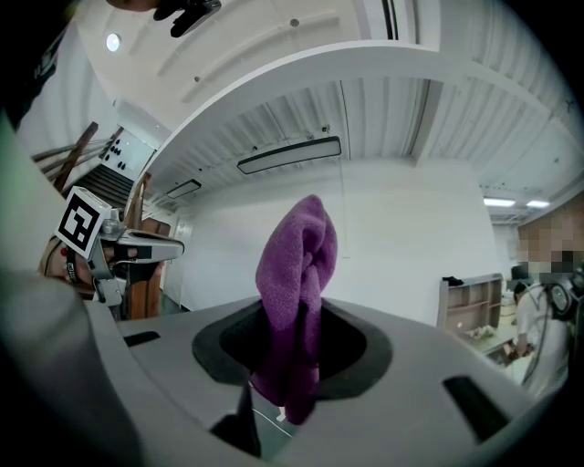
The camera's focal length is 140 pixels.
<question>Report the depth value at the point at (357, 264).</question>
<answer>1.30 meters.</answer>
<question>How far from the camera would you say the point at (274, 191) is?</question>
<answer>The point at (274, 191) sits about 1.98 meters away.</answer>
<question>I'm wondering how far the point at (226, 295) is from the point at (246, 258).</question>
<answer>approx 0.64 meters</answer>
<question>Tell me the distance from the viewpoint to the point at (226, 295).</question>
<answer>1.79 meters or so.</answer>
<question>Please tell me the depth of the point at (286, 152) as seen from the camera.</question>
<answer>About 1.25 meters from the camera.</answer>
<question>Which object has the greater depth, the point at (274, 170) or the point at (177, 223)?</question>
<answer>Looks like the point at (177, 223).</answer>
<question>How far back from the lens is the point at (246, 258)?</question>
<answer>Maybe 1.83 meters.</answer>
